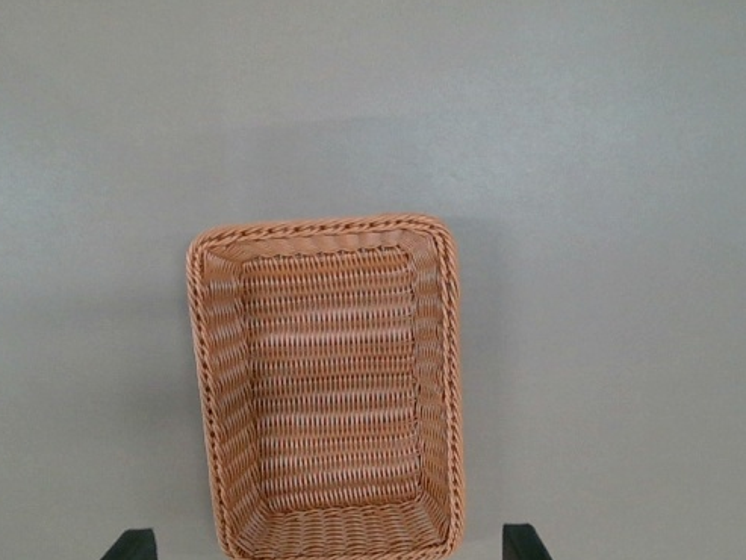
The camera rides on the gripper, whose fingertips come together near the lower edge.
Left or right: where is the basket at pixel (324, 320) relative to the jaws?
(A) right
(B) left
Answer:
(B) left
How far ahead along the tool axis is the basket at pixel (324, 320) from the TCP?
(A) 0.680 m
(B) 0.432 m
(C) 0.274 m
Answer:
(B) 0.432 m
